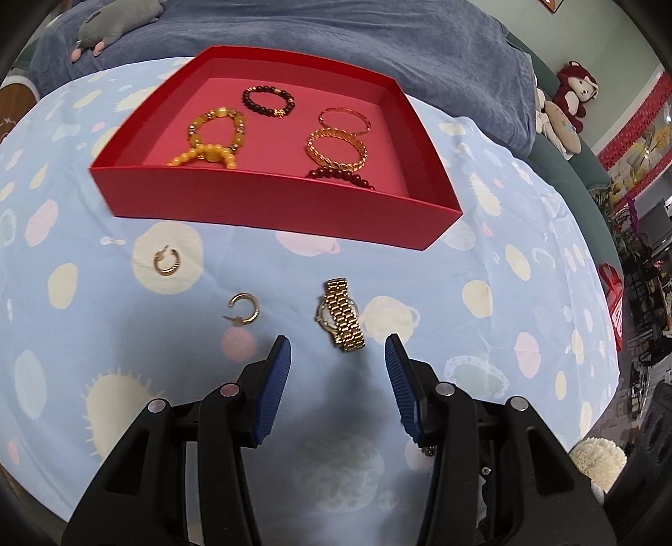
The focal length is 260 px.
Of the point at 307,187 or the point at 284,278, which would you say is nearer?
the point at 307,187

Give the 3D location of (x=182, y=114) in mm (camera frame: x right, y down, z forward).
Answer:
(-156, -161, 191)

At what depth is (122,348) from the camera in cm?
10.2

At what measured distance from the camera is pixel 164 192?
12.0 centimetres

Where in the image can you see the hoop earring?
(245, 308)

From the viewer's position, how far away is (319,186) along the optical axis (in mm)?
129

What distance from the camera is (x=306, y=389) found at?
127mm

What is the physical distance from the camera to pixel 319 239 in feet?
0.559

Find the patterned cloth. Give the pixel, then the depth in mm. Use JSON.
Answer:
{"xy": [524, 234], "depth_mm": 273}

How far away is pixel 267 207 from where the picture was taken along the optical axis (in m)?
0.142

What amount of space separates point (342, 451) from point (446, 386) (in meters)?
0.078

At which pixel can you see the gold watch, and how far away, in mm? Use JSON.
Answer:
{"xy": [341, 314], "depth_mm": 143}

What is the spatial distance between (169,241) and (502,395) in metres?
0.266

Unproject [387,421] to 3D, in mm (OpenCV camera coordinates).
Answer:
(30, 86, 130)

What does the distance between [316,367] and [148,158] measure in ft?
0.681

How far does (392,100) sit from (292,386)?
0.316 metres

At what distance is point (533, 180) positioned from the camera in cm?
39.7

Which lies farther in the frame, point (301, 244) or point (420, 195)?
point (420, 195)

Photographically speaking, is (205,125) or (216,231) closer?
(216,231)

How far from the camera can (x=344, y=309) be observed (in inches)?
5.67
